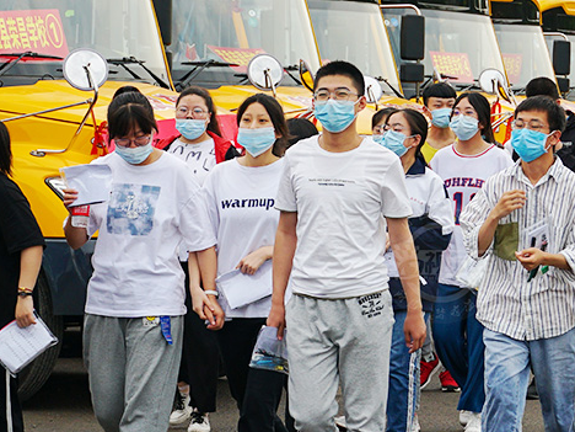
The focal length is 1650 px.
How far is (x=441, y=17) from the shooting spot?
1854 centimetres

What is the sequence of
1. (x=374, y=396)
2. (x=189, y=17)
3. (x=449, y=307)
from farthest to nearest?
(x=189, y=17)
(x=449, y=307)
(x=374, y=396)

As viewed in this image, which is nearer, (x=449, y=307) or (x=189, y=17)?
(x=449, y=307)

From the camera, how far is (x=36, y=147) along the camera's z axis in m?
9.65

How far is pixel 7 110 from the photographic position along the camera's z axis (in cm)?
964

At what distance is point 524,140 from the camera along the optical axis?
7.22 metres

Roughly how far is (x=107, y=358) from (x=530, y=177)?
2029 millimetres

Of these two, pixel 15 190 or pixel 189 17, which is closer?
pixel 15 190

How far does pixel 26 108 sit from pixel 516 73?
11.8 metres

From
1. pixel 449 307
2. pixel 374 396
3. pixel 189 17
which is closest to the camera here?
pixel 374 396

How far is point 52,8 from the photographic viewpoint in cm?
1029

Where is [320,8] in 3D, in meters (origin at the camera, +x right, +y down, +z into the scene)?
(0.31, -1.98, 15.70)

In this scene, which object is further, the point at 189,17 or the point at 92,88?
the point at 189,17

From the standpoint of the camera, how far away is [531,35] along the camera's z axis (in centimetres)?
2105

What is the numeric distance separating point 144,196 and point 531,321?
1.74m

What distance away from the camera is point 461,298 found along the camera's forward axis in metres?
9.00

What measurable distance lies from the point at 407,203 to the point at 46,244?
3535 millimetres

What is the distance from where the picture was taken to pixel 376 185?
6603mm

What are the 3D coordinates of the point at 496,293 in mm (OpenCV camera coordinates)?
(910, 335, 7287)

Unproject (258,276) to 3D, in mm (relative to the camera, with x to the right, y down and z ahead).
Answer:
(-127, 262, 7202)

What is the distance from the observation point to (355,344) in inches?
258

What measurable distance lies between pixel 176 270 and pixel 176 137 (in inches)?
126

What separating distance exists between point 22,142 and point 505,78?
10030 millimetres
